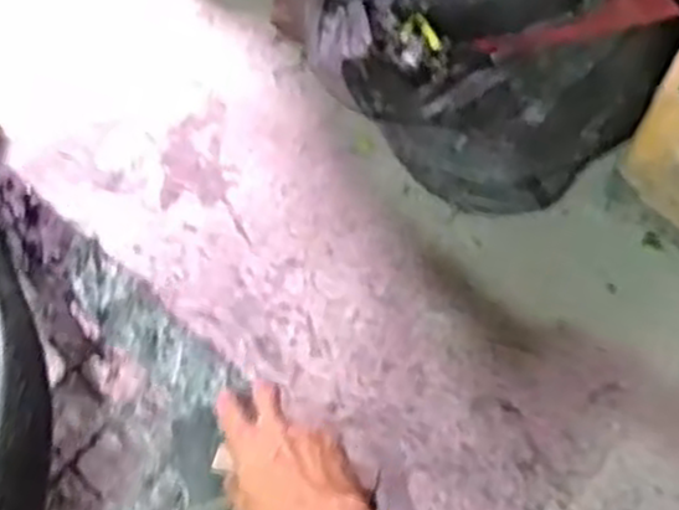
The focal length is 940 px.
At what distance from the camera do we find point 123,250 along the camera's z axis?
1756 mm

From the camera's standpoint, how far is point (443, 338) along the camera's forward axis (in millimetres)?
1662

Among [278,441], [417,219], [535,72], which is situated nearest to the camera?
[278,441]

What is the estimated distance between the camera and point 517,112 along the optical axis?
63.77 inches

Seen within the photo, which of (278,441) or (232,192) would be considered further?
(232,192)

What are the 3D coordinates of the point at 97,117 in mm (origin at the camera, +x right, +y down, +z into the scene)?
(-495, -279, 1919)

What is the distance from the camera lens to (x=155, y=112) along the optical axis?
192.8cm

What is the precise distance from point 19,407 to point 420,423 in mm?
1046

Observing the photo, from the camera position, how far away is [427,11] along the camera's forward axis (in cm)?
156.5

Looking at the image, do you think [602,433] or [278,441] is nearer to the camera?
[278,441]

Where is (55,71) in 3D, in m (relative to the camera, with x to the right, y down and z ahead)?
(-0.590, -0.377, 1.950)

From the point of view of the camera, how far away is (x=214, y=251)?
1.76 meters

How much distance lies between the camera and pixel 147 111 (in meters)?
1.93

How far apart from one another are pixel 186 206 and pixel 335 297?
13.74 inches

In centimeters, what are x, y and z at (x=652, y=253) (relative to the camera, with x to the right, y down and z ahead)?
(57.5, 0.1, 175.4)

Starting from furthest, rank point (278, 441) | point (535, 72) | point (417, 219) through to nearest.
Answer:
point (417, 219)
point (535, 72)
point (278, 441)

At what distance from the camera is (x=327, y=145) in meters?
1.85

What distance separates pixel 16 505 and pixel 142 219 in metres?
1.22

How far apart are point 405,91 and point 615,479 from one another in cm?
74.1

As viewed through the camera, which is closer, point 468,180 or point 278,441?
point 278,441

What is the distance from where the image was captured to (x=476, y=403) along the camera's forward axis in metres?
1.62

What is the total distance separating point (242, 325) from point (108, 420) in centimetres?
94.6

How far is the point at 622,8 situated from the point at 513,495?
82.9 centimetres
